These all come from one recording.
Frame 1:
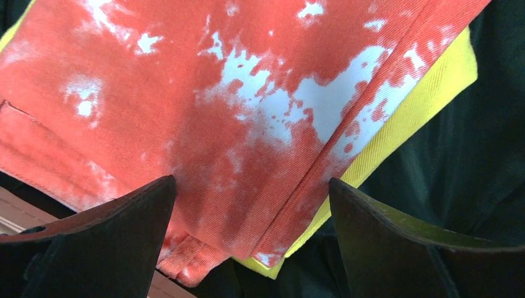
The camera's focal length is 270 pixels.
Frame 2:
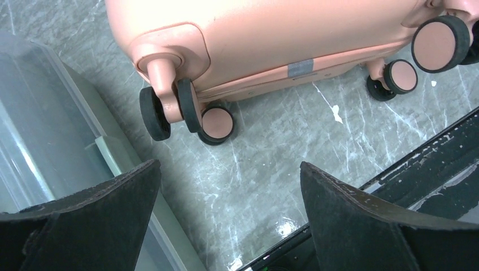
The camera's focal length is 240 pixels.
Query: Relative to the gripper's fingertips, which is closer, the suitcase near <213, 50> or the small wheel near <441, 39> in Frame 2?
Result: the suitcase
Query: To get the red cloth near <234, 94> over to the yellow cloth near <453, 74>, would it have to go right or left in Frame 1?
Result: right
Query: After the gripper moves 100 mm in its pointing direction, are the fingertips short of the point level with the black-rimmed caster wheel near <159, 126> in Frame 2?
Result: no
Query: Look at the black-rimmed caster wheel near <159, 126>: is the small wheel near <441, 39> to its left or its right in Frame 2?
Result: right
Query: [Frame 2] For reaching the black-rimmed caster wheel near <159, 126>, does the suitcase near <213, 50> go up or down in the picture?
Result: down
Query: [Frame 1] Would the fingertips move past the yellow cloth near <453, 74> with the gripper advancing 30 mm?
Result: no
